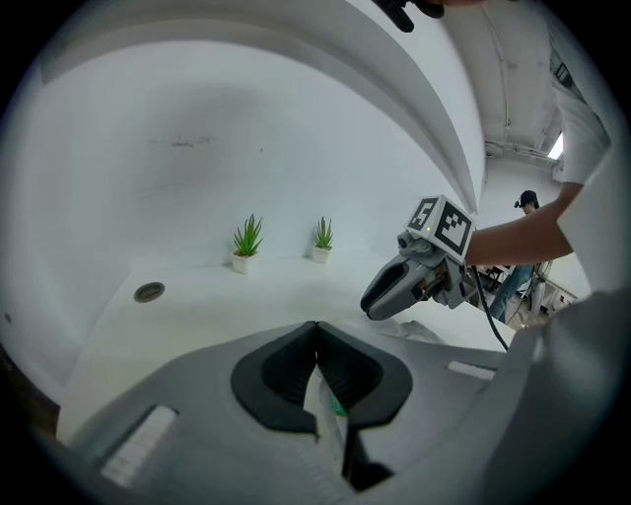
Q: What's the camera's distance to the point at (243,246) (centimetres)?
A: Roughly 32.0 centimetres
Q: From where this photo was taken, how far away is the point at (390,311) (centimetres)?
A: Roughly 18.3 centimetres
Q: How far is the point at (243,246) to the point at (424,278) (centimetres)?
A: Roughly 34.6 centimetres
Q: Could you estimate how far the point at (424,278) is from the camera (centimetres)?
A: Roughly 16.7 centimetres
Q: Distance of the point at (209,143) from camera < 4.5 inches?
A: No
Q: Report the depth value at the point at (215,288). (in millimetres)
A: Roughly 264 millimetres
